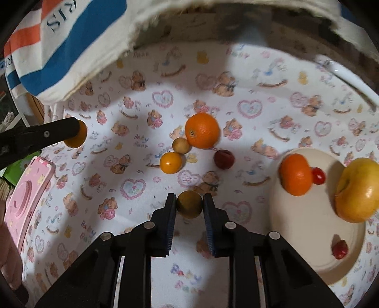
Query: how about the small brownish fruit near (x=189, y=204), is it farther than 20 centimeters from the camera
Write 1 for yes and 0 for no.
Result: 0
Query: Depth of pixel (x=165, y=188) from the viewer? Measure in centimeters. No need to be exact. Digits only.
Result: 18
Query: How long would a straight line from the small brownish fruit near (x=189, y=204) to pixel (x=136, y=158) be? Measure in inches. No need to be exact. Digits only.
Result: 5
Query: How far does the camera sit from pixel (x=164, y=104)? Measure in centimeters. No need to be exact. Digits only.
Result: 22
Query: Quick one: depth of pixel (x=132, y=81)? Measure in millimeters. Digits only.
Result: 196
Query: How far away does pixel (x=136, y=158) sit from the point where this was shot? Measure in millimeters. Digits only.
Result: 211
